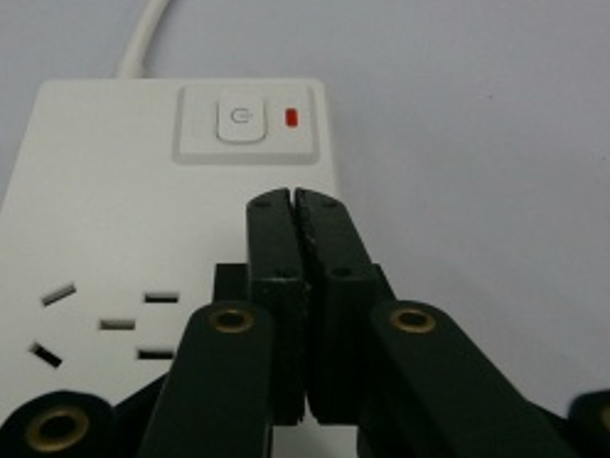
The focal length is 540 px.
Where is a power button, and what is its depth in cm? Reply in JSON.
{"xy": [239, 107], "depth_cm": 14.7}
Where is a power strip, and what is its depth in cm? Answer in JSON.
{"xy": [148, 156], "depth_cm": 14.1}
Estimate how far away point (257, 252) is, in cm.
8.3
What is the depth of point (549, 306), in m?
0.142
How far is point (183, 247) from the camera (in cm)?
12.5
